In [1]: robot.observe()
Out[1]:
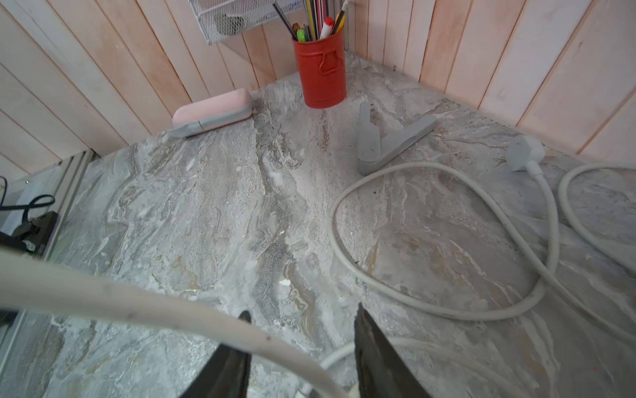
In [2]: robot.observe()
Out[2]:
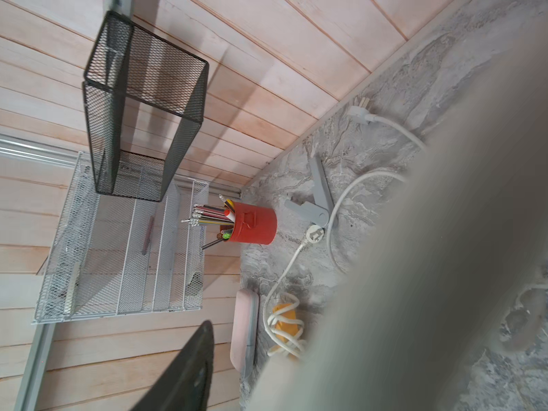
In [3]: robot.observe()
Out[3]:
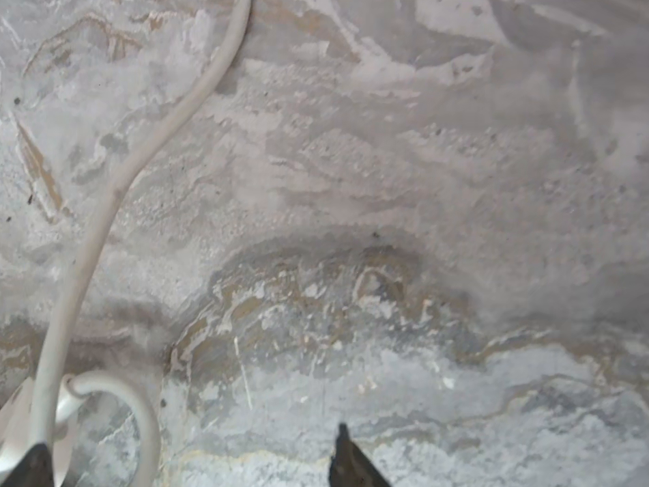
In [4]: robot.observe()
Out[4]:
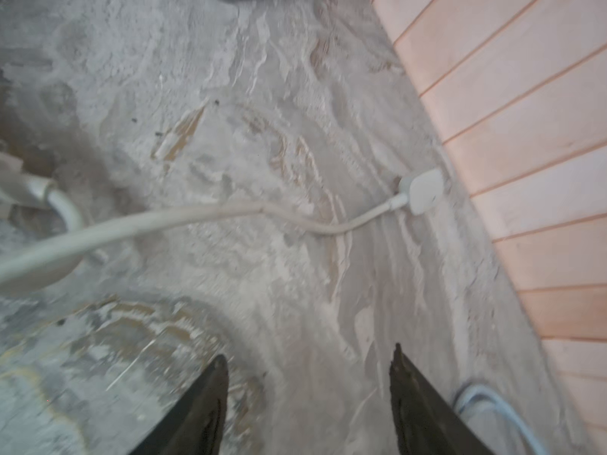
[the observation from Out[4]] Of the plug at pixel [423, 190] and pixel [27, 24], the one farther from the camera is the plug at pixel [423, 190].
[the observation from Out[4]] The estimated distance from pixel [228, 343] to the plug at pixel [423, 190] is 210 mm.
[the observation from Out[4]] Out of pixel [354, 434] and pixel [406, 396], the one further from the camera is pixel [354, 434].
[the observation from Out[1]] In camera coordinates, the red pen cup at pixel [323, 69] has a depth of 404 mm.
